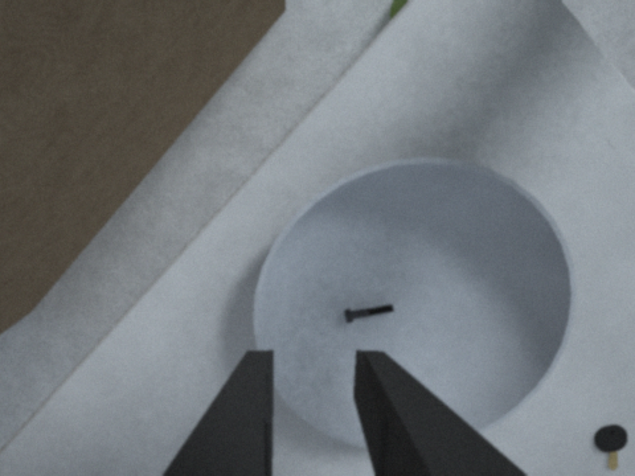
For the key @ (611, 442) versus the bowl @ (441, 283), closer to the camera is the bowl.
For the bolt @ (367, 312) versus pixel (558, 468), closer to the camera is the bolt @ (367, 312).
For pixel (163, 386) versus pixel (279, 62), closer to the camera is pixel (163, 386).
For pixel (539, 340) versus pixel (44, 110), closer to the camera is pixel (539, 340).
The distance of the bolt @ (367, 312) from the bowl @ (441, 283) is about 2.2 inches.
Straight-line distance, pixel (44, 110) to the key @ (611, 442): 20.8 inches.
The distance from the camera to pixel (454, 405) is 11.3 inches.
Looking through the camera, pixel (369, 341) is about 11.8 inches away.
